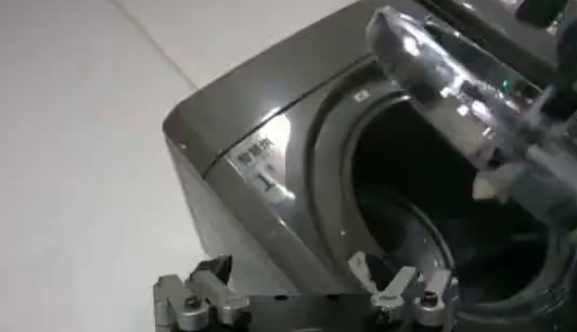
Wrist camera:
range to the spot at (123, 193) (metres): 1.58
farther from lens, the spot at (125, 21) or the spot at (381, 99): spot at (125, 21)
distance from the spot at (125, 21) to the spot at (123, 193) (metres): 1.17
farther object (the spot at (221, 201) | the spot at (220, 24)): spot at (220, 24)
the spot at (43, 289) distance from viewpoint (metres): 1.35
distance from camera to the spot at (204, 60) (metres): 2.04
3D dist the spot at (381, 99) to the spot at (204, 60) (metres): 1.53
